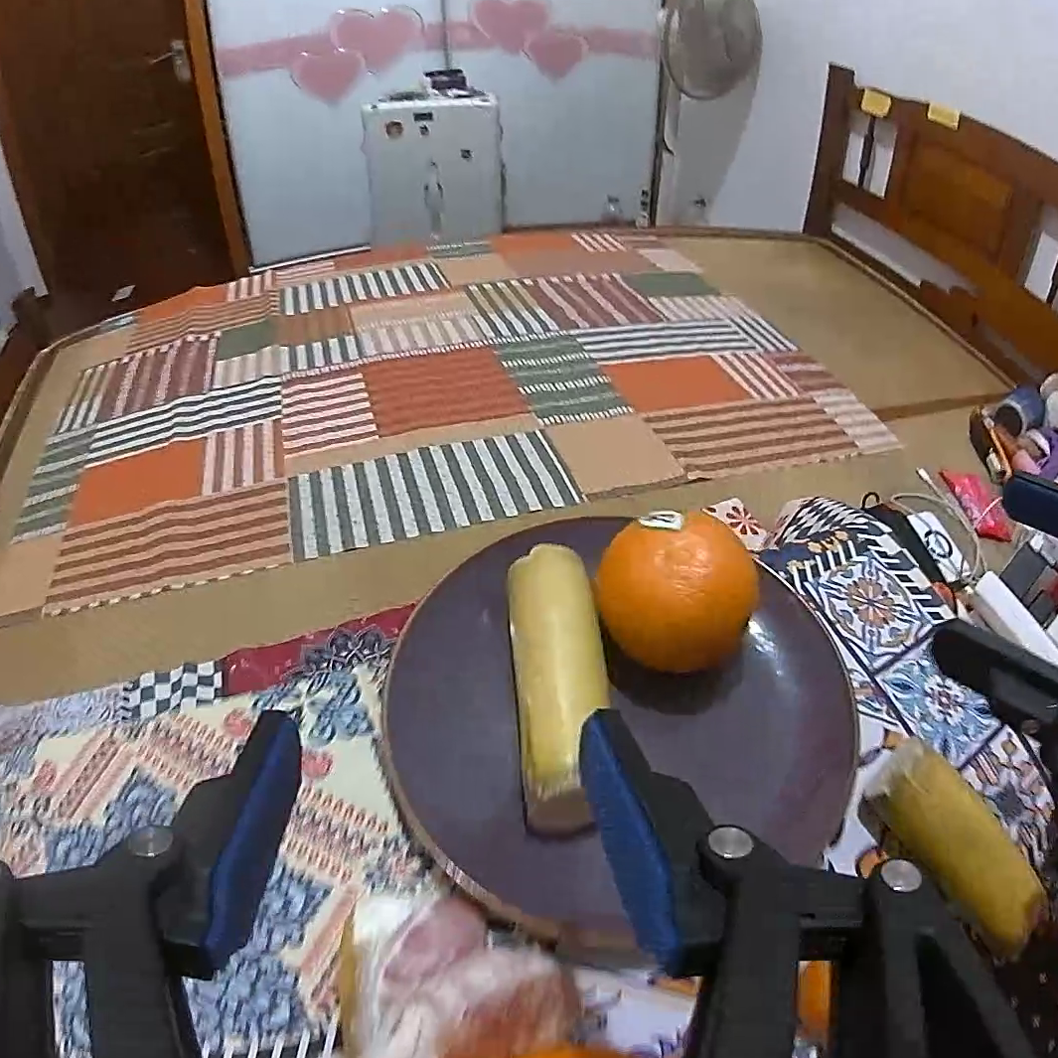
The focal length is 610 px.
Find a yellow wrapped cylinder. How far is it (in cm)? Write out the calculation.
Position in the image: (554, 669)
Endpoints: (514, 692), (610, 684)
Size in the image = √((610 − 514)² + (692 − 684)²) = 96 px
Actual size ≈ 3.7 cm
Depth = focal length × actual size / size in the image = 610 × 3.7 / 96 = 23.5 cm
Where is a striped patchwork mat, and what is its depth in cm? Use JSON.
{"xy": [423, 425], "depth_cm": 69.8}
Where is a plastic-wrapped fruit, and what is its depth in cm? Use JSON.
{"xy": [453, 1011], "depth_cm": 14.1}
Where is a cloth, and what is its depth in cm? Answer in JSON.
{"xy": [46, 803], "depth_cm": 23.0}
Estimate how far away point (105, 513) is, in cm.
63.7
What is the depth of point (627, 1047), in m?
0.157
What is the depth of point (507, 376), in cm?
76.2
